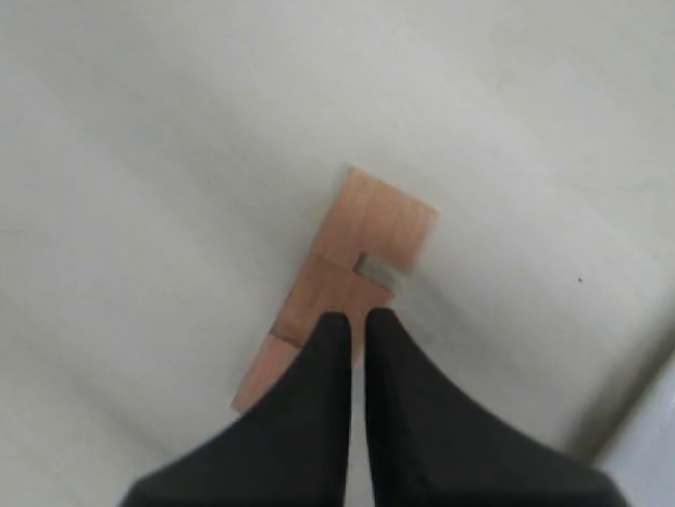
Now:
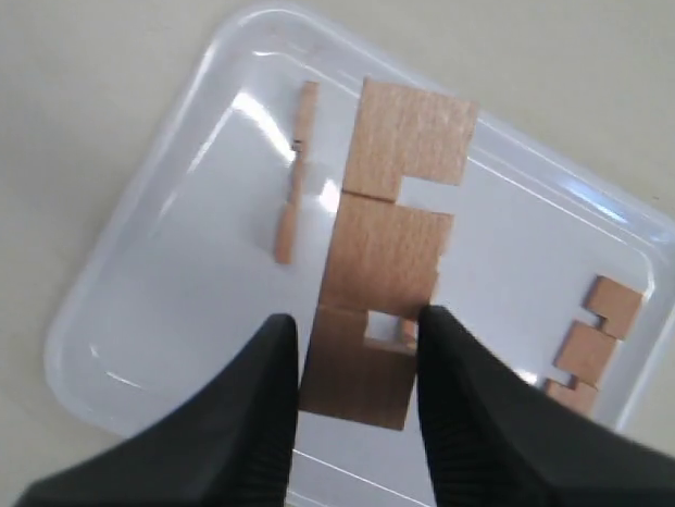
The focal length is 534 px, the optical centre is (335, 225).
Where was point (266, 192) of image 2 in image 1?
out of view
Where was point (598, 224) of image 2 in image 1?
out of view
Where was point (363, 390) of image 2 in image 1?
on the gripper
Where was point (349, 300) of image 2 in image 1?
moved
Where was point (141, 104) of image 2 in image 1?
[562, 391]
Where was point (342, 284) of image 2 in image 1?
moved
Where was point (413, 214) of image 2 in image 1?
moved
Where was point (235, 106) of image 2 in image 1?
out of view
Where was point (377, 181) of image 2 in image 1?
moved
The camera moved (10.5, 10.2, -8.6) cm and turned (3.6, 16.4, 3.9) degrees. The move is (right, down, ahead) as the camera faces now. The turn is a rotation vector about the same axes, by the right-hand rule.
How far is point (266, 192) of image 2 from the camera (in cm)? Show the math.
Same point in image 1: out of view, so can't triangulate
Depth ≈ 24.4 cm
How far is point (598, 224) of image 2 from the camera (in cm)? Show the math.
Same point in image 1: out of view, so can't triangulate
Depth ≈ 27.0 cm
